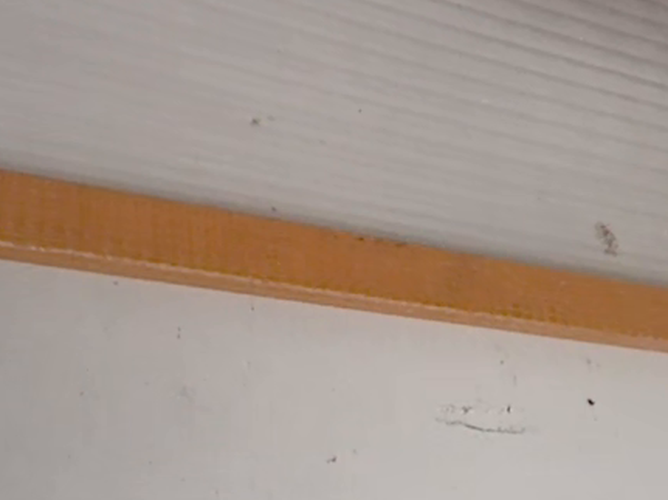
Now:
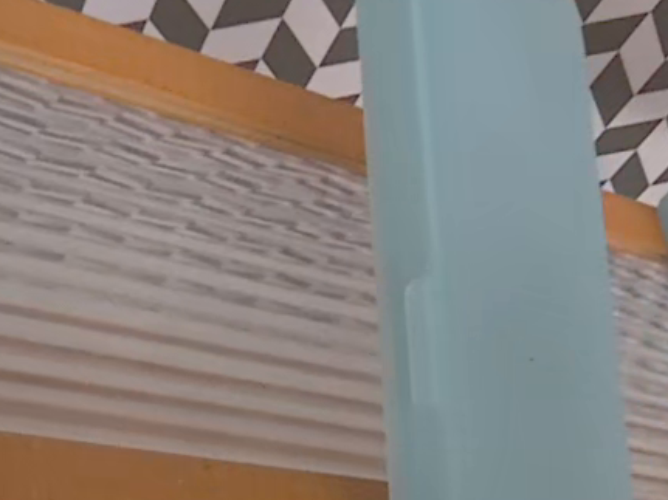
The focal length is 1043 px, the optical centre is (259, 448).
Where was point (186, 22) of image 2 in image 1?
out of view
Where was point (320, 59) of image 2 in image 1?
out of view
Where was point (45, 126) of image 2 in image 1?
out of view
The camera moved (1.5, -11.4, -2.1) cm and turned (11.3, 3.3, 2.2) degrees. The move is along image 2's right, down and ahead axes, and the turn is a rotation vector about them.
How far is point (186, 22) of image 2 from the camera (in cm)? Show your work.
Match in image 1: out of view, so can't triangulate
Depth by eye ≈ 41.8 cm
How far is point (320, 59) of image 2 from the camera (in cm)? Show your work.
Match in image 1: out of view, so can't triangulate
Depth by eye ≈ 44.4 cm
